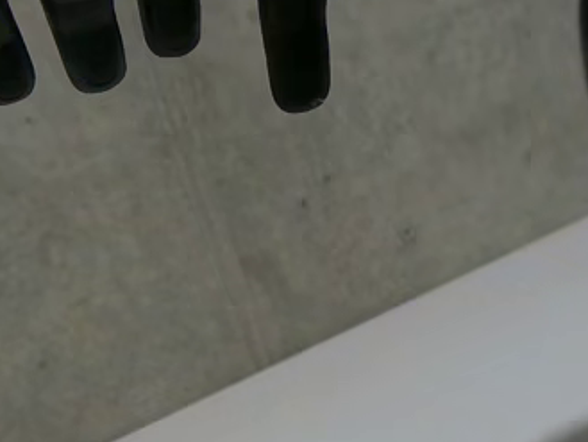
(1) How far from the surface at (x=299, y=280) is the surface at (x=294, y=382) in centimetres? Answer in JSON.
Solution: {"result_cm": 12.4}
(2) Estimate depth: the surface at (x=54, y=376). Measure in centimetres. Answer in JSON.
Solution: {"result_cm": 66.5}
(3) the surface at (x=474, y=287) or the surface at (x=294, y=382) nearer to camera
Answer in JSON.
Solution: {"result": "surface at (x=294, y=382)"}
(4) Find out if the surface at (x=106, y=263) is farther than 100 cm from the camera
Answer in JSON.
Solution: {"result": false}
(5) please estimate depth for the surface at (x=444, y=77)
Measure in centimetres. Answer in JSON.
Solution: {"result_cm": 83.5}
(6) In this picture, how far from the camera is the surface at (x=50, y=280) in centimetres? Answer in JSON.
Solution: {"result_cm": 66.3}
